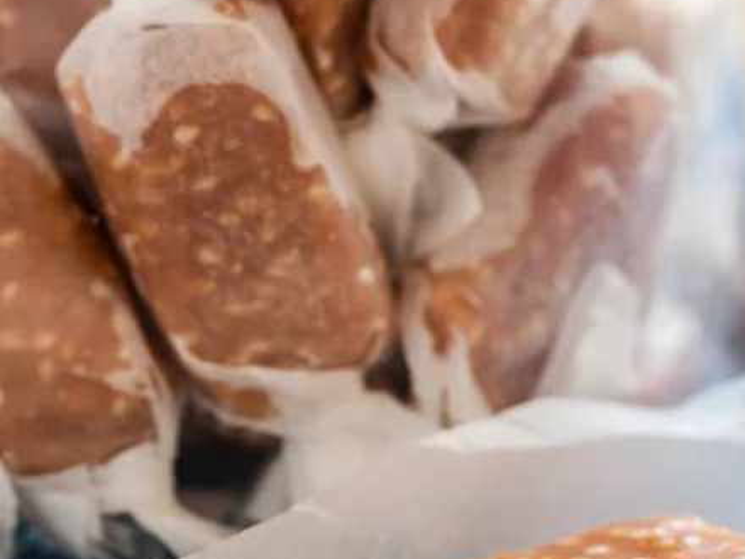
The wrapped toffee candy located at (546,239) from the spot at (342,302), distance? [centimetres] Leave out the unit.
2.1
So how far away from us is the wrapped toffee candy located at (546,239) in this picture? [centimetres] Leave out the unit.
22.1
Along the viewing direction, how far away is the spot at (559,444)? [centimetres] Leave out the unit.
22.5
